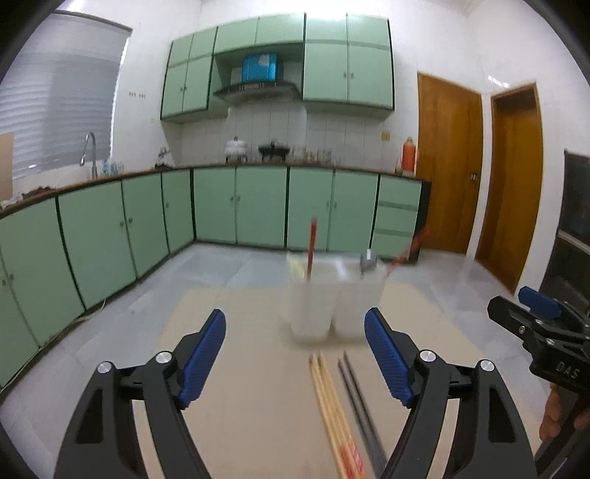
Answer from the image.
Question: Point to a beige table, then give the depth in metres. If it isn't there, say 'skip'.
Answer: (258, 387), 0.26 meters

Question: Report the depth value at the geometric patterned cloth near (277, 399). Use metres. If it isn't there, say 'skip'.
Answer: skip

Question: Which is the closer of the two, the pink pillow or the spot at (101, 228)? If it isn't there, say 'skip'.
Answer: skip

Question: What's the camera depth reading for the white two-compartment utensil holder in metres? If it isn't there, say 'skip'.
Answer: 0.33 meters.

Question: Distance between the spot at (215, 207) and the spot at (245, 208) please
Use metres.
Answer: 0.30 meters.

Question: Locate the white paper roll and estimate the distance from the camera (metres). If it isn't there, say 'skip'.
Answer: skip

